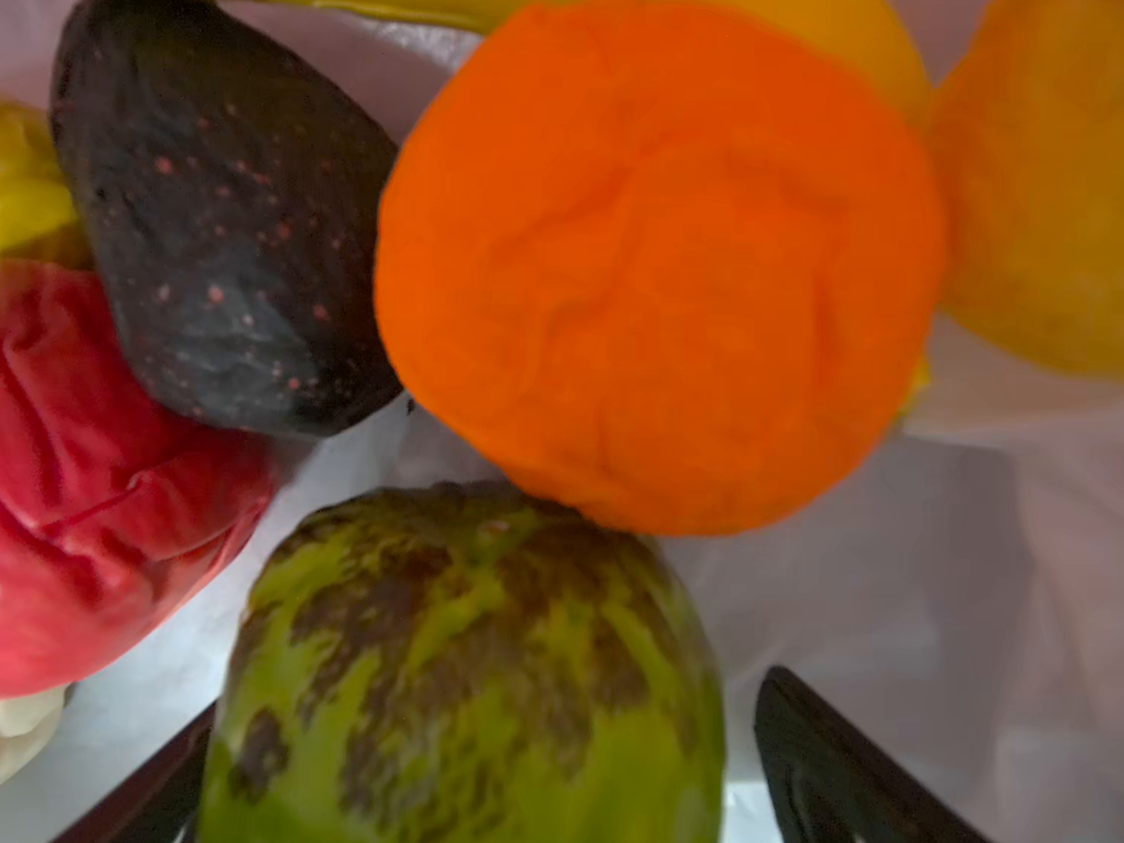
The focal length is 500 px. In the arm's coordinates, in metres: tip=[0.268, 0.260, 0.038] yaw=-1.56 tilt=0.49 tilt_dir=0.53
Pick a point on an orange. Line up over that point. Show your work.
Orange: at (662, 267)
Spot straight below the gripper: (531, 633)
Gap right in the image ≈ 0.027 m
Gap up in the image ≈ 0.068 m
Image right, in the arm's axes = (cos(yaw), sin(yaw)) = (cos(-1.56), sin(-1.56)) = (0.011, -1.000)
Image up, in the arm's axes = (-sin(yaw), cos(yaw)) = (1.000, 0.011)
Move = gap right * image right + gap up * image up = 0.027 * (0.011, -1.000) + 0.068 * (1.000, 0.011) = (0.068, -0.026) m
Target = tip + move = (0.268, 0.260) + (0.068, -0.026) = (0.336, 0.234) m
Distance to move = sqrt(0.068^2 + (-0.026)^2) = 0.073 m
Lined up already (within 0.02 m)? 0.073 >= 0.02, so no
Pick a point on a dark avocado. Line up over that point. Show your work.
Dark avocado: at (222, 220)
Spot straight below the gripper: (531, 633)
Gap right in the image ≈ -0.035 m
Gap up in the image ≈ 0.078 m
Image right, in the arm's axes = (cos(yaw), sin(yaw)) = (cos(-1.56), sin(-1.56)) = (0.011, -1.000)
Image up, in the arm's axes = (-sin(yaw), cos(yaw)) = (1.000, 0.011)
Move = gap right * image right + gap up * image up = -0.035 * (0.011, -1.000) + 0.078 * (1.000, 0.011) = (0.078, 0.036) m
Target = tip + move = (0.268, 0.260) + (0.078, 0.036) = (0.346, 0.296) m
Distance to move = sqrt(0.078^2 + 0.036^2) = 0.086 m
Lined up already (within 0.02 m)? 0.086 >= 0.02, so no
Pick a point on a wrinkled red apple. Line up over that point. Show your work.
Wrinkled red apple: at (6, 482)
Spot straight below the gripper: (531, 633)
Gap right in the image ≈ -0.070 m
Gap up in the image ≈ 0.042 m
Image right, in the arm's axes = (cos(yaw), sin(yaw)) = (cos(-1.56), sin(-1.56)) = (0.011, -1.000)
Image up, in the arm's axes = (-sin(yaw), cos(yaw)) = (1.000, 0.011)
Move = gap right * image right + gap up * image up = -0.070 * (0.011, -1.000) + 0.042 * (1.000, 0.011) = (0.041, 0.070) m
Target = tip + move = (0.268, 0.260) + (0.041, 0.070) = (0.309, 0.330) m
Distance to move = sqrt(0.041^2 + 0.070^2) = 0.081 m
Lined up already (within 0.02 m)? 0.081 >= 0.02, so no
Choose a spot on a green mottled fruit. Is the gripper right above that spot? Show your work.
Green mottled fruit: at (468, 676)
Spot straight below the gripper: (531, 633)
Gap right in the image ≈ 0.005 m (measured parallel to the ground, though from here the point appears left of the landing spot)
Gap up in the image ≈ 0.024 m (measured parallel to the ground, though from here the point appears below the landing spot)
Image right, in the arm's axes = (cos(yaw), sin(yaw)) = (cos(-1.56), sin(-1.56)) = (0.011, -1.000)
Image up, in the arm's axes = (-sin(yaw), cos(yaw)) = (1.000, 0.011)
Move = gap right * image right + gap up * image up = 0.005 * (0.011, -1.000) + 0.024 * (1.000, 0.011) = (0.024, -0.005) m
Target = tip + move = (0.268, 0.260) + (0.024, -0.005) = (0.292, 0.255) m
Distance to move = sqrt(0.024^2 + (-0.005)^2) = 0.025 m
Lined up (within 0.02 m)? 0.025 >= 0.02, so no
